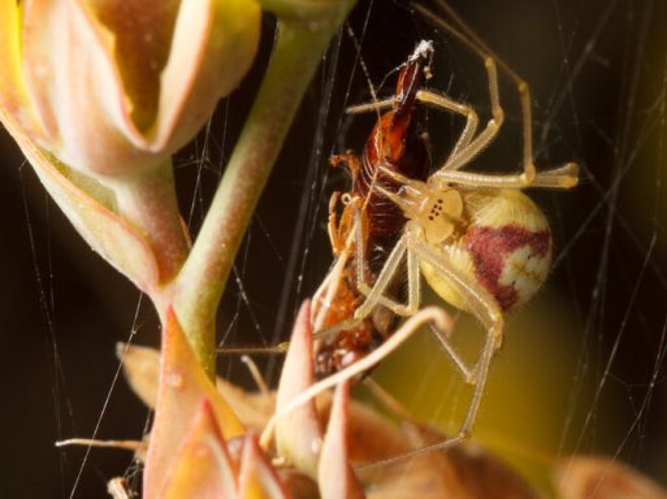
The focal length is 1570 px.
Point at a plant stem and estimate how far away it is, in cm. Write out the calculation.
Position in the image: (246, 177)
Opposite edges: (186, 335), (345, 0)
Span in pixels = sqrt((345 - 186)^2 + (335 - 0)^2) = 371 px
Real span ≈ 1.1 cm
Distance = focal length * real span / span in pixels = 1570 * 1.1 / 371 = 4.7 cm
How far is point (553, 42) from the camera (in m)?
0.09
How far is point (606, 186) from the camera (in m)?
0.09
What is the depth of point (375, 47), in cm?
7.8
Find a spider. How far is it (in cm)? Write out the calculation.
Position in the image: (462, 235)
Opposite edges: (427, 450), (489, 56)
Span in pixels = sqrt((489 - 427)^2 + (450 - 56)^2) = 399 px
Real span ≈ 1.8 cm
Distance = focal length * real span / span in pixels = 1570 * 1.8 / 399 = 7.1 cm
